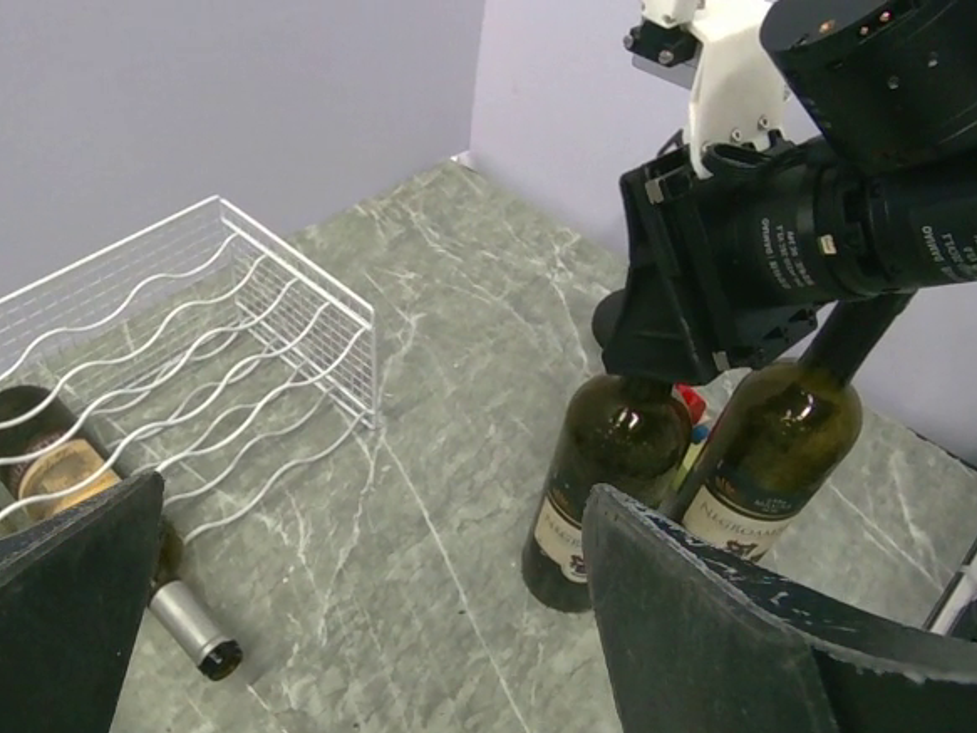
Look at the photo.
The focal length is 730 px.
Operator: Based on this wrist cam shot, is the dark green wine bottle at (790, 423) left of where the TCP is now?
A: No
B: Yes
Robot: A
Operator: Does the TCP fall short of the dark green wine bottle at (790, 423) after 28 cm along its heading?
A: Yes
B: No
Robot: B
